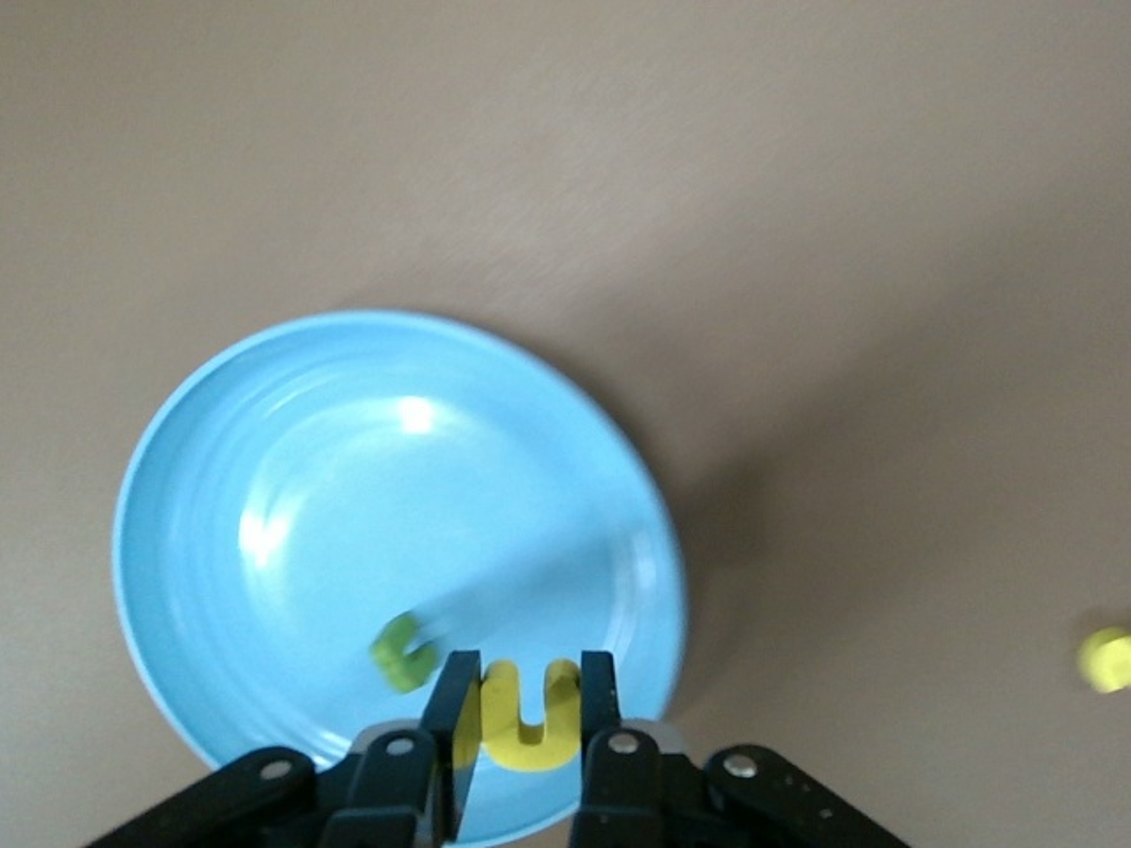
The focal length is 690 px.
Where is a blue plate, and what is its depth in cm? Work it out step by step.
Location: (359, 469)
Endpoints: (116, 571), (656, 490)
Size in the image = √((656 - 116)² + (571 - 490)²) = 546 px
Actual size ≈ 19.0 cm
Depth = focal length · actual size / size in the image = 690 · 19.0 / 546 = 24.0 cm
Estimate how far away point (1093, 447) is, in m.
0.225
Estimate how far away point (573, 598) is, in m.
0.244
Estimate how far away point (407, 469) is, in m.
0.241
